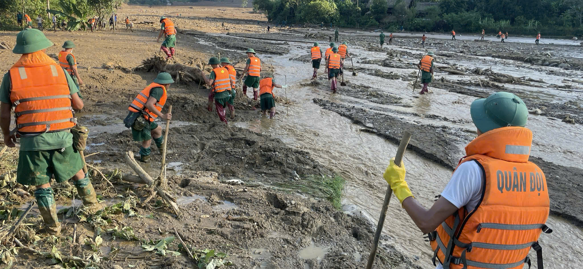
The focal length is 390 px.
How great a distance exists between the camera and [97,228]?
3.95 metres

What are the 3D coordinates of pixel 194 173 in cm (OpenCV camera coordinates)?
(-152, 61, 607)

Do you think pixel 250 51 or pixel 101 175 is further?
pixel 250 51

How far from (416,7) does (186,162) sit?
176 feet

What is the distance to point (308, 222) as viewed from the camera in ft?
15.4

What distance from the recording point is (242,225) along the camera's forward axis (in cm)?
443

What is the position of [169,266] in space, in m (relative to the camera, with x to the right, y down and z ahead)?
(-1.11, 1.20, 3.54)

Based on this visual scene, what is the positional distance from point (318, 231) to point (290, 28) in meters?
51.0

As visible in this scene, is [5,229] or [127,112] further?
[127,112]

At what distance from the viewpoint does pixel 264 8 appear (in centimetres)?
6638

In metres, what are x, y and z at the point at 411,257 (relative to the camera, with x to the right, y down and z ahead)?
(1.37, 1.41, 4.45)

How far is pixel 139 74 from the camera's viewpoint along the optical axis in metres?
13.6

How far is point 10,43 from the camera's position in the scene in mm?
17281

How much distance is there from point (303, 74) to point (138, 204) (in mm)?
13658

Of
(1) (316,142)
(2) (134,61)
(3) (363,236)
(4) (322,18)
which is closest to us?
(3) (363,236)

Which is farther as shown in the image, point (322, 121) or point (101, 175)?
point (322, 121)

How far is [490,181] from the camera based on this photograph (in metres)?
2.04

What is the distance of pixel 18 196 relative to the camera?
4.57 meters

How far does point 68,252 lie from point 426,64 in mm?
12697

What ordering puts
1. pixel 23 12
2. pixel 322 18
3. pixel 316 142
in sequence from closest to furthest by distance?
pixel 316 142 → pixel 23 12 → pixel 322 18

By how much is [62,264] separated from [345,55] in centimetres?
1478

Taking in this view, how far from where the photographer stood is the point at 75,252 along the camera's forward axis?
11.7 ft

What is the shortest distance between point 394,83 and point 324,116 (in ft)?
21.1
